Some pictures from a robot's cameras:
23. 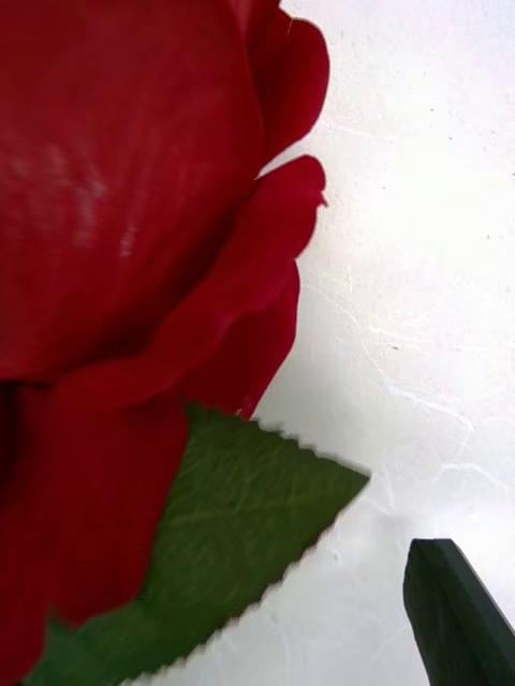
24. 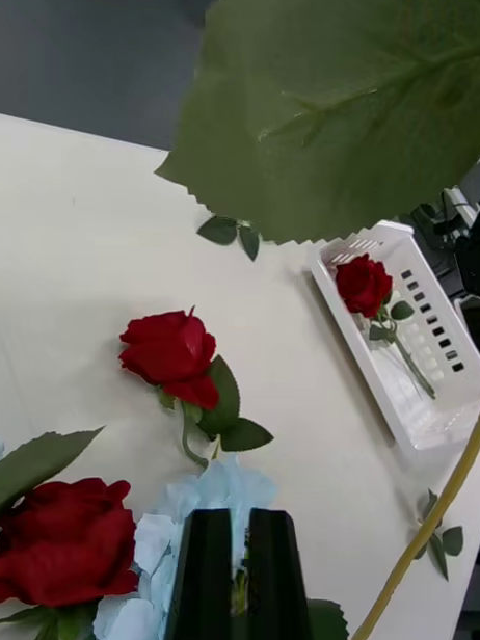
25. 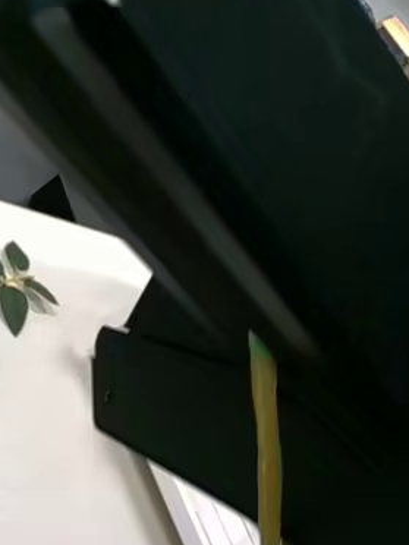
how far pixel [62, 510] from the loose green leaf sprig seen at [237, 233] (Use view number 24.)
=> around 438 mm
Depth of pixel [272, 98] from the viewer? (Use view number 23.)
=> around 89 mm
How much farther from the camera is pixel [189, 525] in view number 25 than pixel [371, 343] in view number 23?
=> 455 mm
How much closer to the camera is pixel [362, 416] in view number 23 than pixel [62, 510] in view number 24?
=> 109 mm
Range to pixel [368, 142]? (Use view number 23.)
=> around 99 mm
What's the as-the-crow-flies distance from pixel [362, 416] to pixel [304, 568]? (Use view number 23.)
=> around 49 mm
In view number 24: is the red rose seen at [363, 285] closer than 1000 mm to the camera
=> yes
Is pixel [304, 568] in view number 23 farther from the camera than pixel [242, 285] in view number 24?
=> no
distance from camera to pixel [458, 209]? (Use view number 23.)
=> around 108 mm
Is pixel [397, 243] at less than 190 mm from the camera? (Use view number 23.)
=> yes
